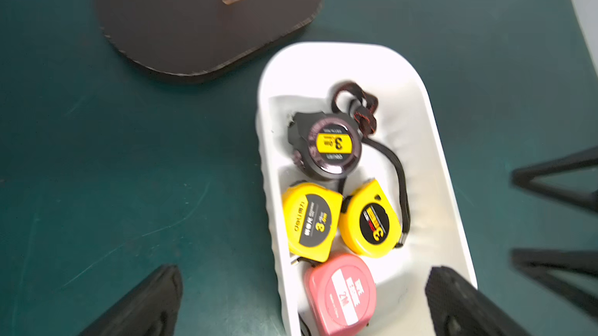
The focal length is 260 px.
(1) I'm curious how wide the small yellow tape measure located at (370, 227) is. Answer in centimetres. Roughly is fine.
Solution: Probably around 6 cm.
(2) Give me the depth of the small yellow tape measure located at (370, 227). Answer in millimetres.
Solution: The camera is 234 mm from the small yellow tape measure located at (370, 227).
